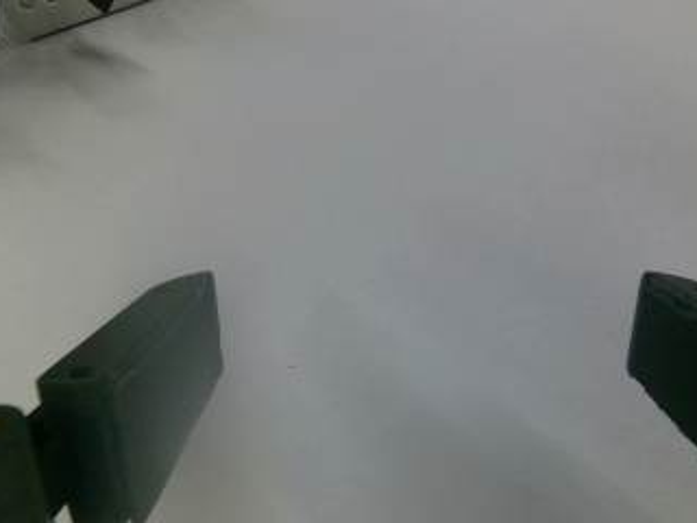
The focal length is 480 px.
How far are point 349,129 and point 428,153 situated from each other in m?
0.043

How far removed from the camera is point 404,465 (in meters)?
0.130

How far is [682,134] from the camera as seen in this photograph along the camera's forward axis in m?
0.205

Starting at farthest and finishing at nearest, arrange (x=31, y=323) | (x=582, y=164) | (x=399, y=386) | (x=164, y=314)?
(x=582, y=164), (x=31, y=323), (x=399, y=386), (x=164, y=314)

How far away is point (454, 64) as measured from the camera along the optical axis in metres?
0.264

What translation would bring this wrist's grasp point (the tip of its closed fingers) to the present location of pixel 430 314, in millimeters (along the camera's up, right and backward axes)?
(-12, 11, -49)

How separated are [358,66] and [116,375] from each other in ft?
0.814

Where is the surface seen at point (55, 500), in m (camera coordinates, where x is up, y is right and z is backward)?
(-0.031, -0.038, -0.064)

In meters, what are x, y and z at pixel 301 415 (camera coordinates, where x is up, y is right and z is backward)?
(-0.046, -0.014, -0.143)

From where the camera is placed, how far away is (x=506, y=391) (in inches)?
5.50

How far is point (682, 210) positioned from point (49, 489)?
210mm

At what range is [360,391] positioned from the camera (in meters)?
0.146

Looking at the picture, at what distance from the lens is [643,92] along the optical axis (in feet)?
0.751

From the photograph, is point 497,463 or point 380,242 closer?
point 497,463

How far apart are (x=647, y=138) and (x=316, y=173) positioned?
152 millimetres

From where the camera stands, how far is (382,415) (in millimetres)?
140

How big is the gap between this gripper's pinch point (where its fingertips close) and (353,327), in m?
0.054

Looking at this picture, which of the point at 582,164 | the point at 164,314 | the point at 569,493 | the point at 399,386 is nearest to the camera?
the point at 164,314

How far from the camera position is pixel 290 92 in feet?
0.861

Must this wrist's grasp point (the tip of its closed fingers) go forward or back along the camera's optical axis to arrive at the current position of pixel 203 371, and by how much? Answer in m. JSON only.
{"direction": "back", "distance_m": 0.022}

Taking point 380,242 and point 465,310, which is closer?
point 465,310

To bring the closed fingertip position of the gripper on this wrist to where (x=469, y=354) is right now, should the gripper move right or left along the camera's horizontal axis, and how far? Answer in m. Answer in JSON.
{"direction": "right", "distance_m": 0.022}

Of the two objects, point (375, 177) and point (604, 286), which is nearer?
point (604, 286)

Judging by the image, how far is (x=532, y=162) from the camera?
0.670 feet

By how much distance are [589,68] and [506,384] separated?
0.196 metres

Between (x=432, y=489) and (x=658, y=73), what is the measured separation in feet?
0.798

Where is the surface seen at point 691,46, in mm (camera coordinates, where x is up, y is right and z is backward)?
(121, 193, -251)
